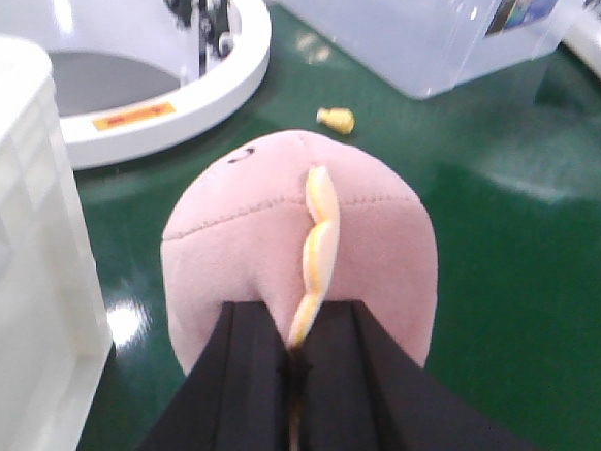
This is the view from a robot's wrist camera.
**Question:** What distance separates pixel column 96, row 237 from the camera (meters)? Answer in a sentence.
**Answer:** From where the picture was taken, pixel column 96, row 237 is about 0.446 meters away.

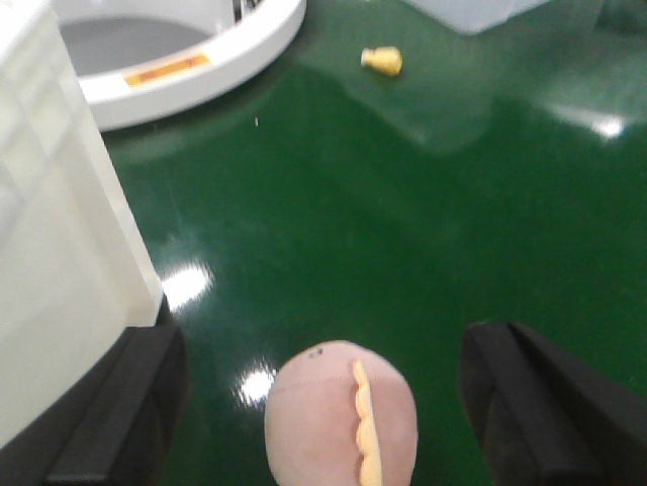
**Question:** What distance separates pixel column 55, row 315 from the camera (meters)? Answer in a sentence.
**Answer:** From where the picture was taken, pixel column 55, row 315 is about 0.222 meters away.

